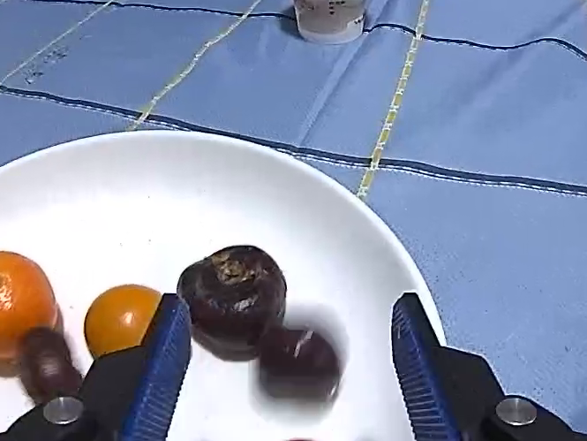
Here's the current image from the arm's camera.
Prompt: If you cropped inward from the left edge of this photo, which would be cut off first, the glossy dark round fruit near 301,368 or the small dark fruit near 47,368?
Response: The small dark fruit

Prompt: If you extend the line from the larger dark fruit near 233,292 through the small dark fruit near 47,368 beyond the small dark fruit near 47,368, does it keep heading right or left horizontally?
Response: Left

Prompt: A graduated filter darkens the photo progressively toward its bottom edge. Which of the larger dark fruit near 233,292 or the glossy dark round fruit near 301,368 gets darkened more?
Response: The glossy dark round fruit

